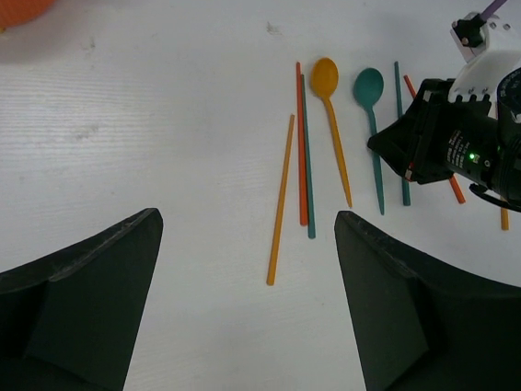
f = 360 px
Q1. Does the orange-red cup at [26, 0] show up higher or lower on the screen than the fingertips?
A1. higher

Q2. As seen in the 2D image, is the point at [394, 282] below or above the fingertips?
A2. below

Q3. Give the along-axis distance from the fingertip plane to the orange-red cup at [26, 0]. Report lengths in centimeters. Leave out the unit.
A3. 20.7

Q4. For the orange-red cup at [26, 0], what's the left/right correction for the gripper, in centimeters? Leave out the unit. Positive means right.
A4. -18.5

